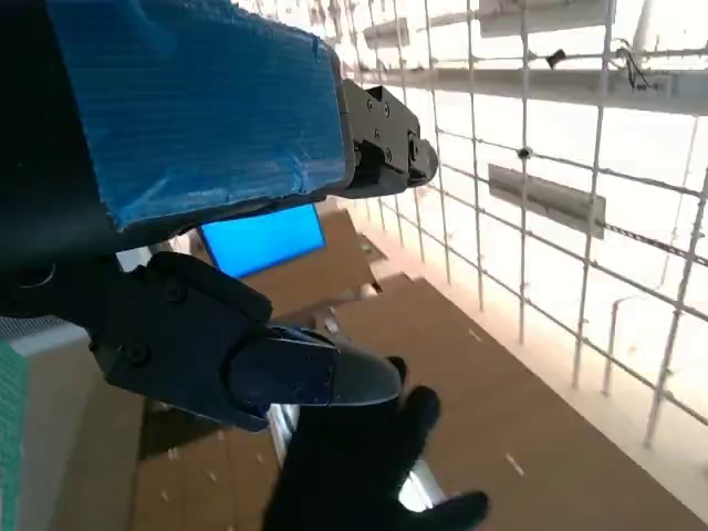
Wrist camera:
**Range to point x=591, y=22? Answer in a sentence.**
I'd estimate 7.3 feet.

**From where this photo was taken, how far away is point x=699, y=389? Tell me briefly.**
7.2 feet or so.

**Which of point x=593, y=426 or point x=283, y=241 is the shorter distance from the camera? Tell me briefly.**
Point x=283, y=241, I think.

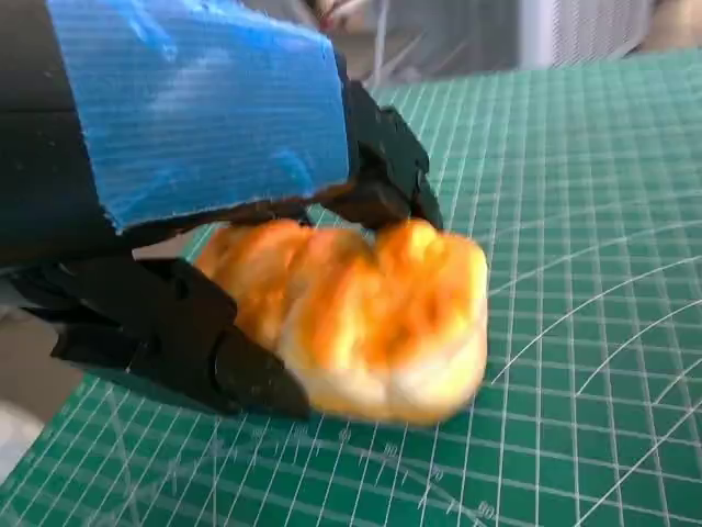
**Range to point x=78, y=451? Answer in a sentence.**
I'd estimate 0.5 feet.

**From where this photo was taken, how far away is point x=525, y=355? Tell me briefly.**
0.5 feet or so.

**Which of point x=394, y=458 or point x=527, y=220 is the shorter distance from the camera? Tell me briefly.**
Point x=394, y=458, I think.

